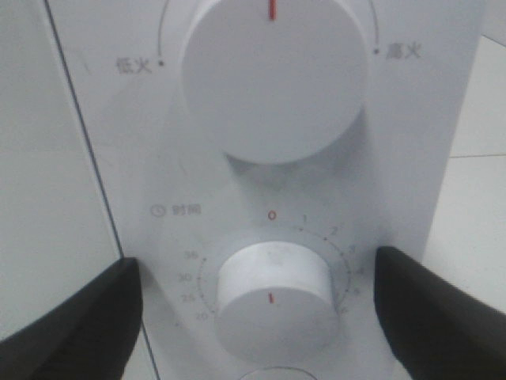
The timer knob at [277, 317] doesn't move, so does the round button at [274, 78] have to travel farther from the camera or closer to the camera to get to it?
A: farther
B: closer
A
Check this for me: is the timer knob wider than 20 millimeters?
A: Yes
B: No
A
To land on the round button, should the timer knob move up or down on screen?
A: down
B: up
B
